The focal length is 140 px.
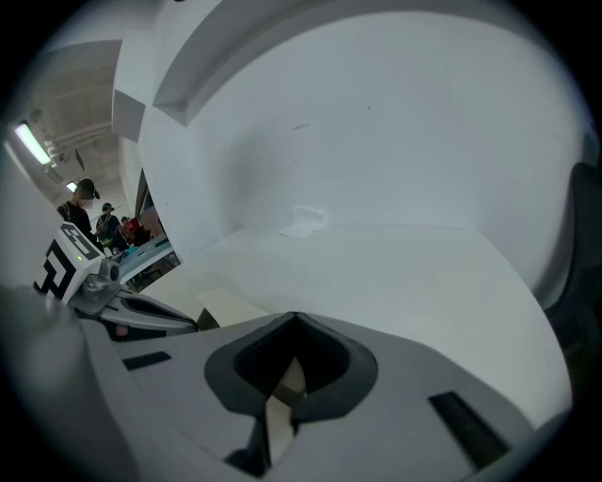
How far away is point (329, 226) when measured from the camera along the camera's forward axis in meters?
0.395

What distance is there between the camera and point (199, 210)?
61.5 cm

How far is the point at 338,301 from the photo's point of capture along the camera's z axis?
176 millimetres

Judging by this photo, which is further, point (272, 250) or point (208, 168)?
point (208, 168)

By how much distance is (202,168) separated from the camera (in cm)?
55.1

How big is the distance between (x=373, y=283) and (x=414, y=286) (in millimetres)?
57

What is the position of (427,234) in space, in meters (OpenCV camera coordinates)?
(0.279, -0.014, 0.249)

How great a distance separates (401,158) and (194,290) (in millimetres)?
533

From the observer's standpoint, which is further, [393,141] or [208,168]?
[208,168]

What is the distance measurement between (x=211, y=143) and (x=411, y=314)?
767mm

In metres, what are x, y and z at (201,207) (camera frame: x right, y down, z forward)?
(-0.492, -0.170, 0.621)

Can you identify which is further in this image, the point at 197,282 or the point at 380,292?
the point at 197,282

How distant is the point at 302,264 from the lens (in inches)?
10.66

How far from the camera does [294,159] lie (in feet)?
1.176

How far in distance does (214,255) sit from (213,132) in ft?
1.573

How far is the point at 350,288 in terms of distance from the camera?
19.1cm

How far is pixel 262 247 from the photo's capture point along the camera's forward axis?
0.377 metres

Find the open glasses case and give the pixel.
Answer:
(225, 306)
